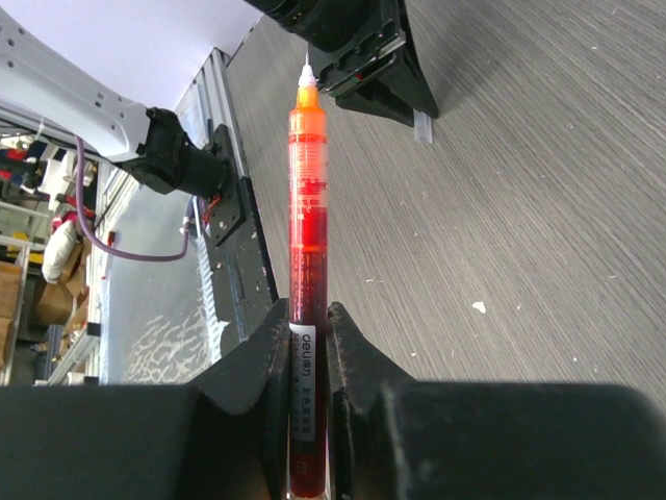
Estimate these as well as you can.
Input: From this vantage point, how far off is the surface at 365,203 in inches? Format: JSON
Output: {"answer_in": 16.5}
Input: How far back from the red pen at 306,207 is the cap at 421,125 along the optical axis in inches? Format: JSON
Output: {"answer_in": 11.2}
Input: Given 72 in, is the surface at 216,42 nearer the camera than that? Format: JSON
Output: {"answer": true}
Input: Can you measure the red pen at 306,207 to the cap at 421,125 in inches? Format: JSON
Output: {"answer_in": 12.2}
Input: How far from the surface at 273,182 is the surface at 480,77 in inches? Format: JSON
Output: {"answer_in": 10.7}
